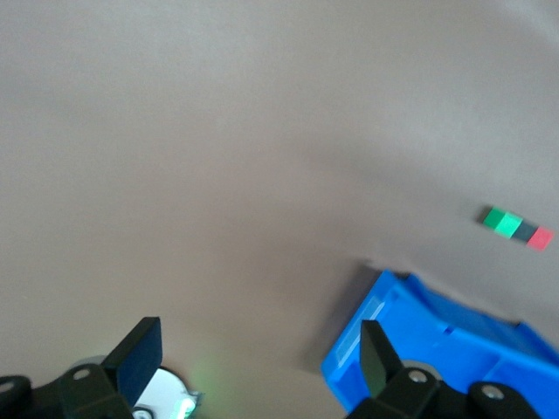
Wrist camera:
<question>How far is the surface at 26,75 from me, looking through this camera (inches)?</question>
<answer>Approx. 20.0in</answer>
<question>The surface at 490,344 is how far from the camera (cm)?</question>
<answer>Approx. 51.3cm</answer>
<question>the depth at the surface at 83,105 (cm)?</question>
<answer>Approx. 52.3cm</answer>
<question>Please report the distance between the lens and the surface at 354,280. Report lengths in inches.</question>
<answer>Approx. 25.0in</answer>
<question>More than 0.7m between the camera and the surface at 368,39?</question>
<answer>No</answer>
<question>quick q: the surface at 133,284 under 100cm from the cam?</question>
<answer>Yes</answer>
